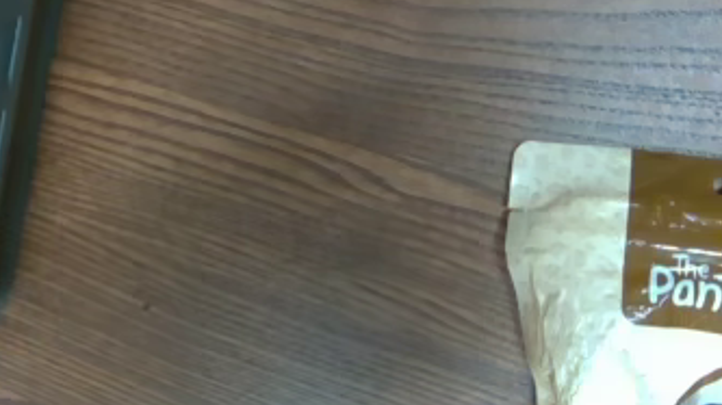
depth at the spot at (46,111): 31.3 cm.
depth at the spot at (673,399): 25.7 cm.
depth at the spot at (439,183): 28.9 cm.
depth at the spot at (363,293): 30.1 cm.
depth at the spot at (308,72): 29.1 cm.
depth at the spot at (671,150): 27.3 cm.
